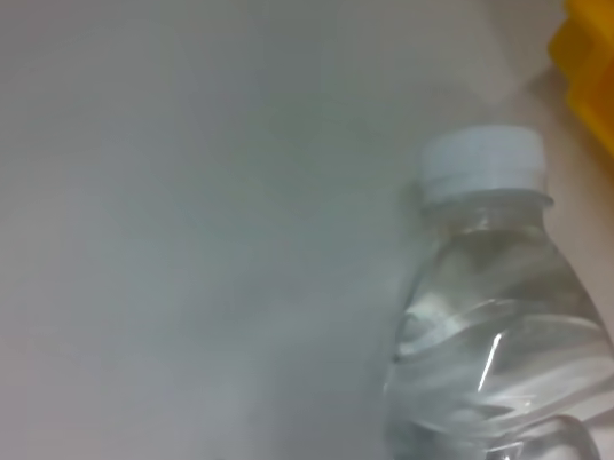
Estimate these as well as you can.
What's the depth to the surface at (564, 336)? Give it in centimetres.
17.0 centimetres.
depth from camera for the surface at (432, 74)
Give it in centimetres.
21.7 centimetres.
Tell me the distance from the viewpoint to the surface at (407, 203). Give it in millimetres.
210 millimetres.
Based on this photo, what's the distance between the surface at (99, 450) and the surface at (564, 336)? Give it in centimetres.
13.0 centimetres.
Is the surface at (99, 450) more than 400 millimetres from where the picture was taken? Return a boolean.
False
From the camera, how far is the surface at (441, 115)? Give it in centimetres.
21.5 centimetres.
